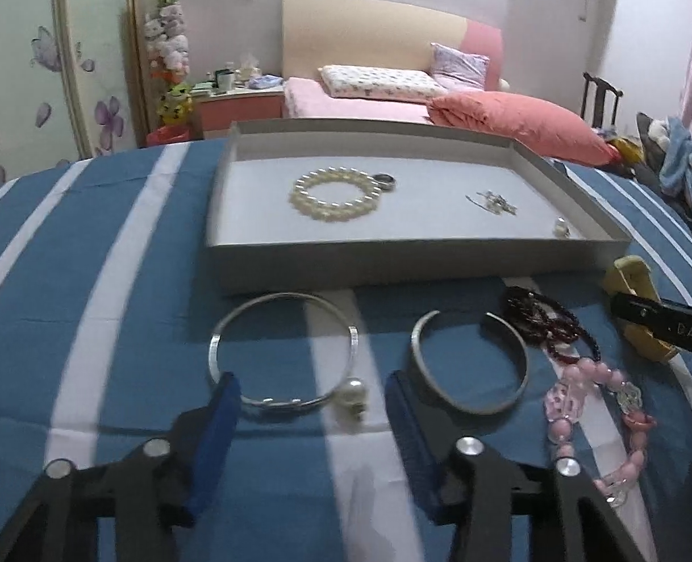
- how far away is the point at (528, 78) from the camera in this shot
- approx. 211.7cm
- What is the range offset of the point at (186, 101) behind the point at (442, 131)?
- approx. 127.2cm
- How far apart are the point at (216, 57) and the point at (262, 266) in real space, point to point?
- approx. 214.6cm
- Does the point at (262, 266) sit beyond the 33cm mark from the camera? Reply YES or NO.
- NO
- Work out how far the point at (291, 178) is from the camera's viewpoint.
- approx. 28.7cm
